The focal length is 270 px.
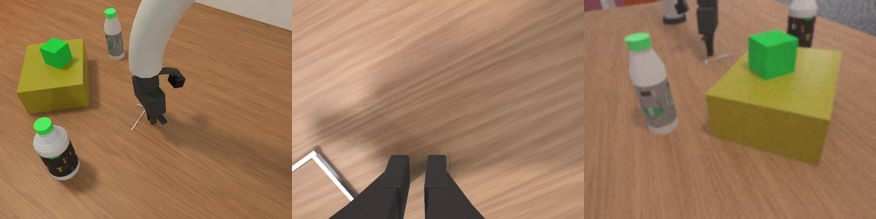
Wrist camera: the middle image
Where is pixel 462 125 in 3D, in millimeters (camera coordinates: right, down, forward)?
(10, 6, 108)

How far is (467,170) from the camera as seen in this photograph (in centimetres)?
11.3

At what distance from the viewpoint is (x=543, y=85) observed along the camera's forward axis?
0.103 metres

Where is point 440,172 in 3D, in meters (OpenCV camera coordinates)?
(0.001, 0.023, 0.097)

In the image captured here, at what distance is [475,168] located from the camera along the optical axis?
0.113 meters

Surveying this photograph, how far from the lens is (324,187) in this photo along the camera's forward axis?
0.116 metres

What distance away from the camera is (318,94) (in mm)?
106

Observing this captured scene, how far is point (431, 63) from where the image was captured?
0.334ft

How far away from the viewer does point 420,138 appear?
0.110m

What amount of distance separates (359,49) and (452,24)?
0.036 m

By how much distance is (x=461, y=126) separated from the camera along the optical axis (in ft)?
0.355

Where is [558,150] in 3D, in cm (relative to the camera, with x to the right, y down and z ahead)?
(4.9, 1.7, 11.0)

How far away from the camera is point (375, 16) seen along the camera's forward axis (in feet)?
0.321
